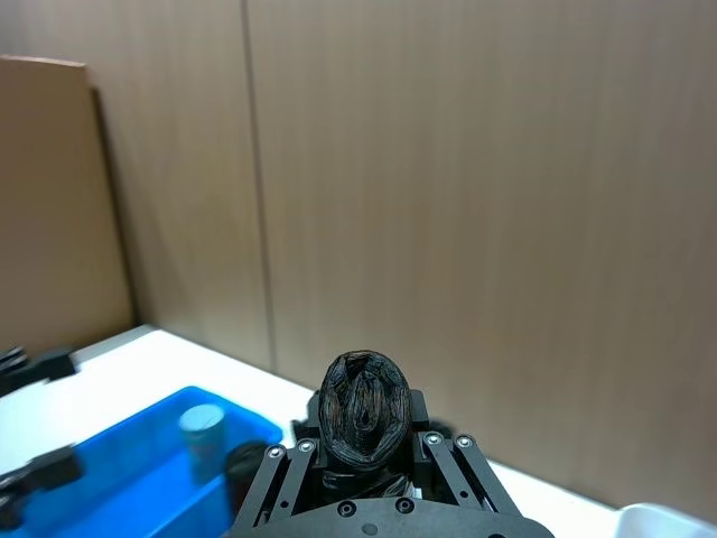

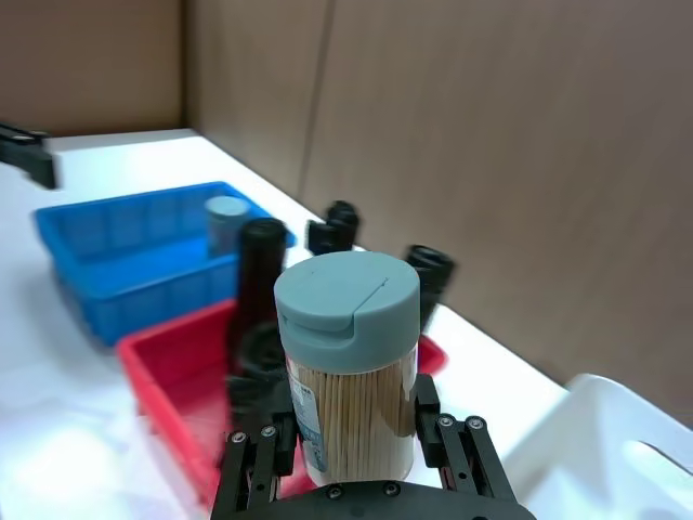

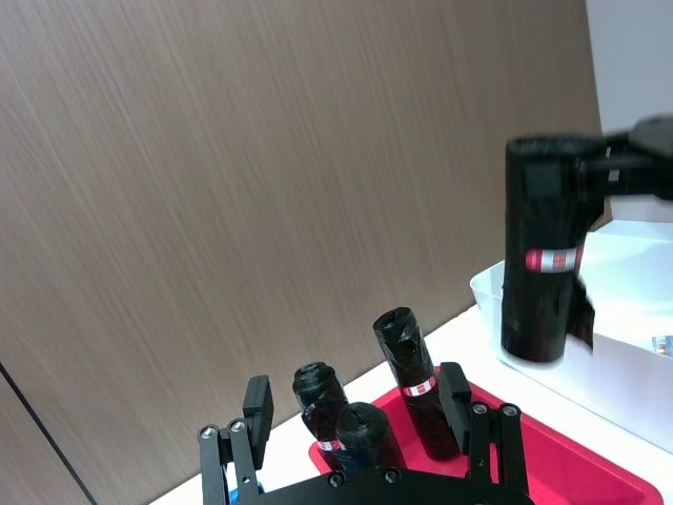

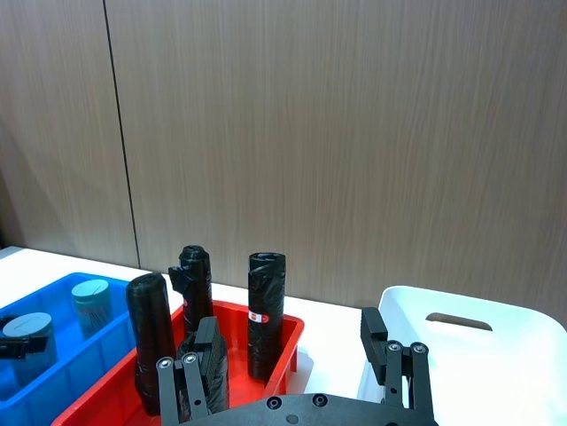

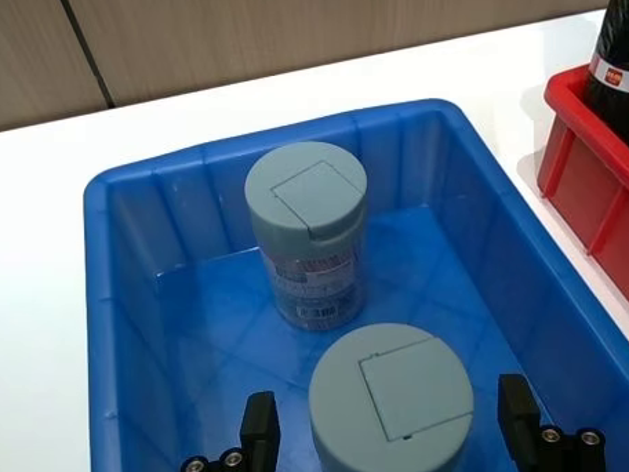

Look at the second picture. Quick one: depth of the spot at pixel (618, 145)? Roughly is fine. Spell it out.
forty centimetres
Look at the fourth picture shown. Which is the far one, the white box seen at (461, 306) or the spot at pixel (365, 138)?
the spot at pixel (365, 138)
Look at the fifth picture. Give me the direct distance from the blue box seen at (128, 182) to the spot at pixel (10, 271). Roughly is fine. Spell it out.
eleven centimetres
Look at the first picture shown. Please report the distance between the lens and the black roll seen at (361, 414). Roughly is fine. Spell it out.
fourteen centimetres
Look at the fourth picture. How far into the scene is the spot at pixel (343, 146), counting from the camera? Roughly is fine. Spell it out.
fifty-five centimetres
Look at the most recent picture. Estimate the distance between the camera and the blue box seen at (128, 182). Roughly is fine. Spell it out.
twenty-four centimetres
